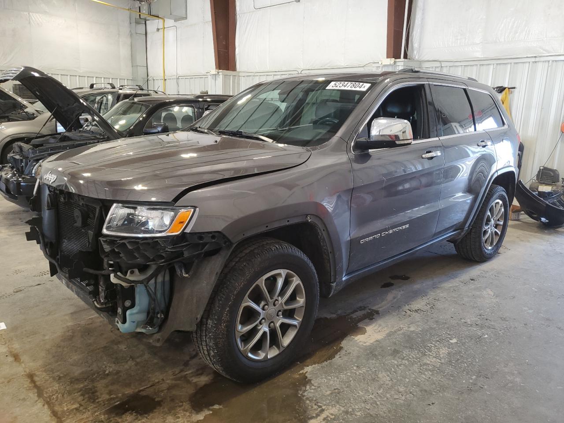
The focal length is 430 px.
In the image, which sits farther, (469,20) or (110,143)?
(469,20)

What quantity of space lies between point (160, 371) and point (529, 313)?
2.82m

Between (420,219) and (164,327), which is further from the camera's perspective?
(420,219)

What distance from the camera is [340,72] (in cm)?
341

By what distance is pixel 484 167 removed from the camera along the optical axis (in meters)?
3.92

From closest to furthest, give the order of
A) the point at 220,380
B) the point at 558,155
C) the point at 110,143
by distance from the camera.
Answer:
the point at 220,380 < the point at 110,143 < the point at 558,155

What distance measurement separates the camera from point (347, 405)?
228cm

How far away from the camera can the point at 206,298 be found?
2.08 meters

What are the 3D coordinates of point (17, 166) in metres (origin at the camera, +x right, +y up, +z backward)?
(-2.99, 0.51, -4.87)

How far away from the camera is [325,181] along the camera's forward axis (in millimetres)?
2496

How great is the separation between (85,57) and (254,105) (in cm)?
1446

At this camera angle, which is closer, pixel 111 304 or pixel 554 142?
pixel 111 304

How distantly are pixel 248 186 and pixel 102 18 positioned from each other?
16418 millimetres

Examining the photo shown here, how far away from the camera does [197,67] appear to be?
47.0 ft

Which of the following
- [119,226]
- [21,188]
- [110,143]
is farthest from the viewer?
[21,188]

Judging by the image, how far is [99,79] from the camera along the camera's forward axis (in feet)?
51.6

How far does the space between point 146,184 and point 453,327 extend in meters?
2.41

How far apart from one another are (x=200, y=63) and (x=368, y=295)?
12438 millimetres

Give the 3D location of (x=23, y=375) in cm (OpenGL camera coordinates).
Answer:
(-148, -93, -246)

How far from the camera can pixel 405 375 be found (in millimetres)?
2555

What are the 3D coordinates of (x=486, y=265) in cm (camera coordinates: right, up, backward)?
(212, -56, -446)

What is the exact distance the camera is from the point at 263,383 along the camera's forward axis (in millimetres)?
2449

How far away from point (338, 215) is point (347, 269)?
427 millimetres
